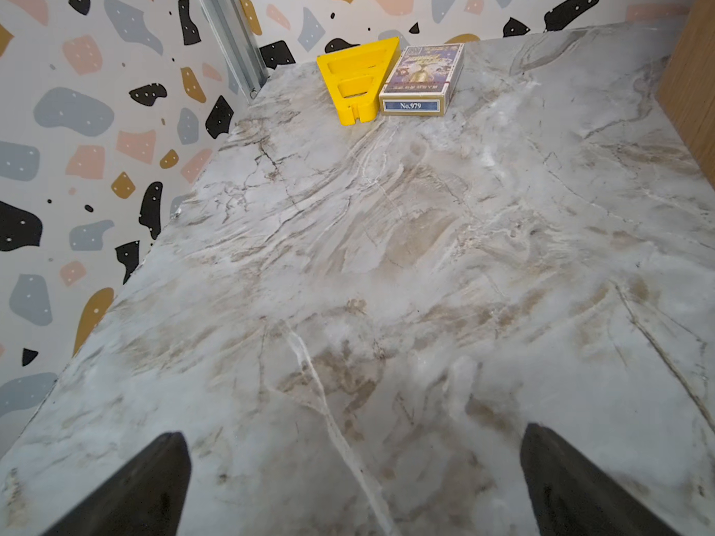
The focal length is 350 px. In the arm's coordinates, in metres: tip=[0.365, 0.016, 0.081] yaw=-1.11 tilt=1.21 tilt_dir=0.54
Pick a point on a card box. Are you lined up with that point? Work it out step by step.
Card box: at (423, 79)
Where the gripper would land if lowered straight down: (390, 497)
Error right in the picture ≈ 0.054 m
Error up in the picture ≈ 0.295 m
Picture right, in the arm's axes = (cos(yaw), sin(yaw)) = (cos(-1.11), sin(-1.11)) = (0.445, -0.896)
Picture up, in the arm's axes = (-sin(yaw), cos(yaw)) = (0.896, 0.445)
Move = error right × picture right + error up × picture up = 0.054 × (0.445, -0.896) + 0.295 × (0.896, 0.445) = (0.288, 0.083) m
Goal = tip + move = (0.365, 0.016) + (0.288, 0.083) = (0.653, 0.099) m
Distance to move = √(0.288² + 0.083²) = 0.300 m
Lined up (within 0.02 m)? 0.300 ≥ 0.02, so no
